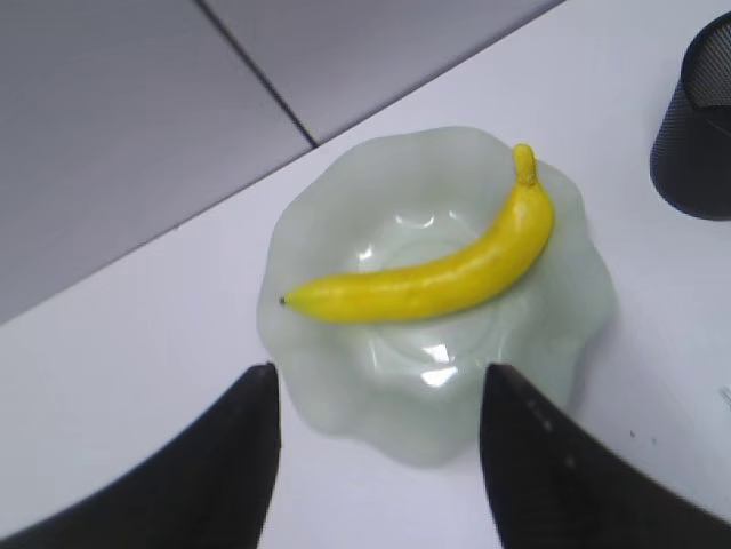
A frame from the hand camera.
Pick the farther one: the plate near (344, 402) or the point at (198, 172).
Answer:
point at (198, 172)
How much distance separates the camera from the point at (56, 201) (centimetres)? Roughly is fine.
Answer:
38
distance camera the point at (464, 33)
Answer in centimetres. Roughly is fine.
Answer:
41
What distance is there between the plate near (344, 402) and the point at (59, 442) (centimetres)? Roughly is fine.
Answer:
24
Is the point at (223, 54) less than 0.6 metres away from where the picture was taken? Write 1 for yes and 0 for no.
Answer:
1
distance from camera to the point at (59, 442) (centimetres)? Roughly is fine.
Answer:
43
